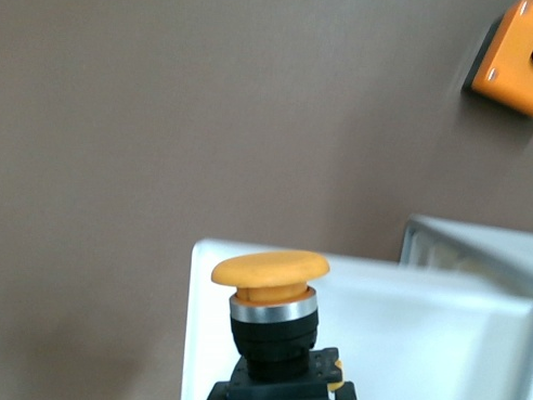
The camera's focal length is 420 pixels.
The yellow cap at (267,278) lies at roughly 5.3 in from the camera.
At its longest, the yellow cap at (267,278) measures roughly 1.5 in.
